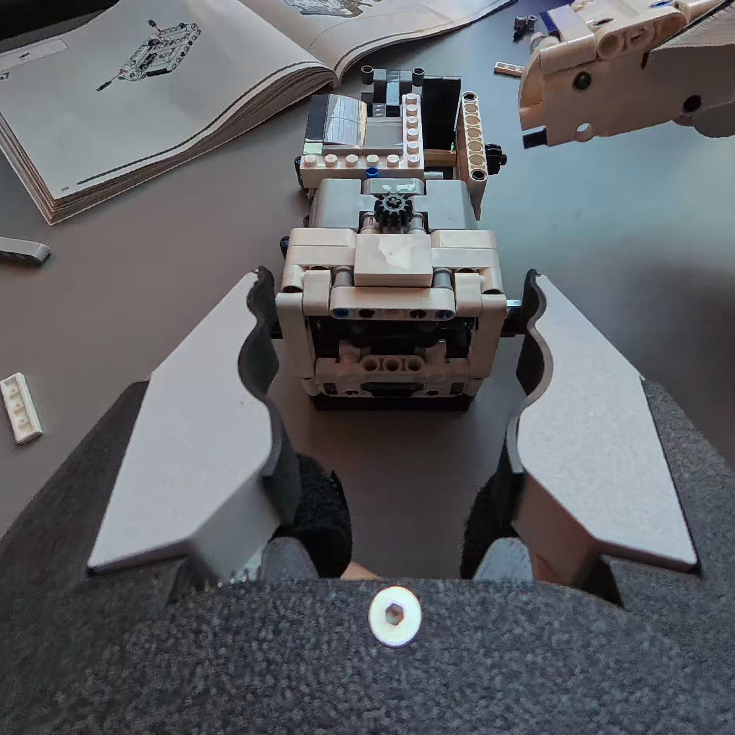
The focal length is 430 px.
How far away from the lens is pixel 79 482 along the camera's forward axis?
0.249 feet

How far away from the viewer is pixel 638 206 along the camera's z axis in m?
0.220

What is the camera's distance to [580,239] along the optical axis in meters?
0.213

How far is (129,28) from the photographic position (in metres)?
0.294

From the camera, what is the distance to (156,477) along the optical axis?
0.075 metres

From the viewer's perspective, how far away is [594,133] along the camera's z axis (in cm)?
13.1

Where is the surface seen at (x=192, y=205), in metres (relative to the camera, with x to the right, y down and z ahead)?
(-0.096, -0.092, 0.236)

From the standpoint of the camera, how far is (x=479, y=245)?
0.131 meters

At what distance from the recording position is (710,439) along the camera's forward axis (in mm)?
169

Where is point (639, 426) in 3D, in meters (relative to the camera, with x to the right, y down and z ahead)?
(0.051, 0.010, 0.077)

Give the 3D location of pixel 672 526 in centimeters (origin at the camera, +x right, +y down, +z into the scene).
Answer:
(4.5, 2.3, 6.3)

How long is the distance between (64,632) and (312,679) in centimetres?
3.2

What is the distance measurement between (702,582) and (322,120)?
18.2 centimetres

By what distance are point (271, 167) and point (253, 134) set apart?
0.113 ft

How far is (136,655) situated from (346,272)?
10.3cm

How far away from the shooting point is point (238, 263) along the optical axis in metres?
0.219
